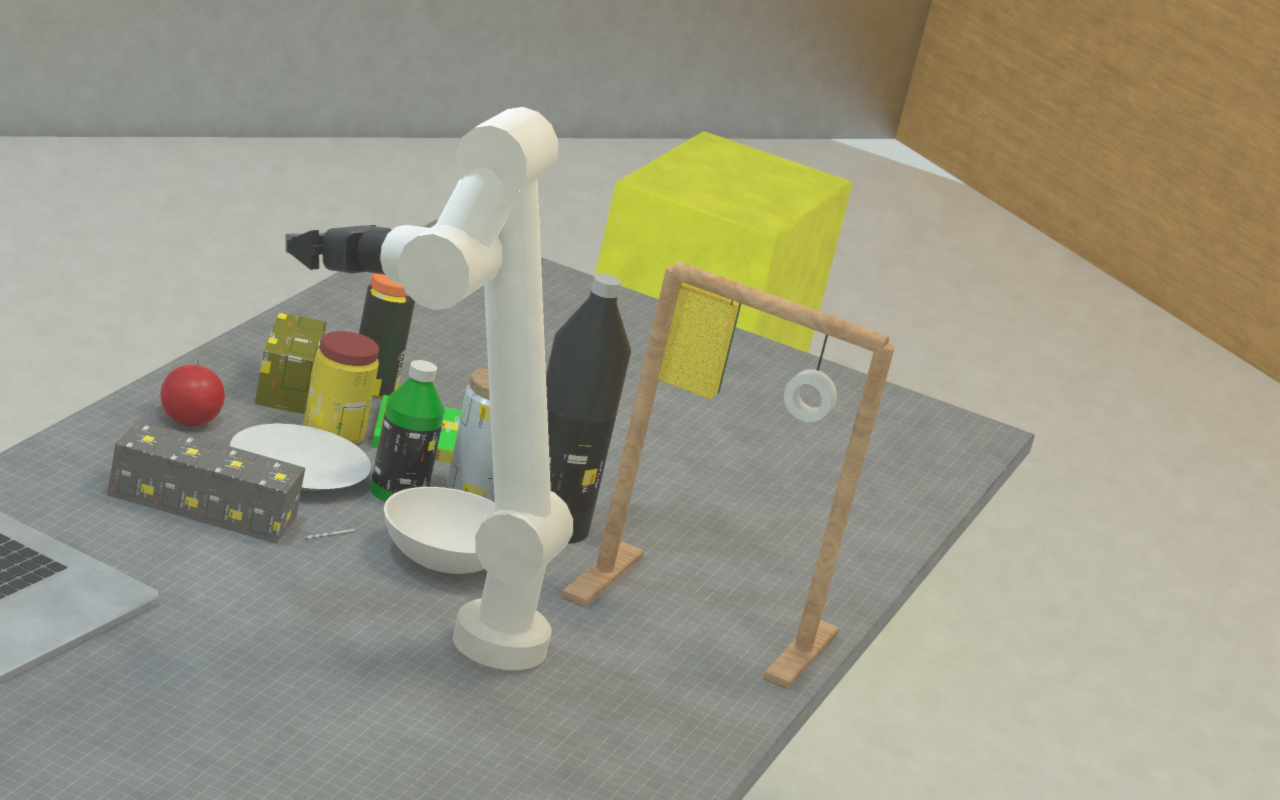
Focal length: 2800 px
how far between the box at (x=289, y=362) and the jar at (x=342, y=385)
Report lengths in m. 0.11
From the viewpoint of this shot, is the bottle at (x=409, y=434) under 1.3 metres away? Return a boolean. false
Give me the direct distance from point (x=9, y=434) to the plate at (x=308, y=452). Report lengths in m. 1.93
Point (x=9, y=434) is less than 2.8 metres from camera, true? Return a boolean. false
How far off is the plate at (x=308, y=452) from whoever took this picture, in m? 3.26
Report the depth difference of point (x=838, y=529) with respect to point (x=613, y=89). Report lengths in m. -4.25
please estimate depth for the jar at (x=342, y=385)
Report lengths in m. 3.26
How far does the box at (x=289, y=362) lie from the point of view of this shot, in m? 3.34
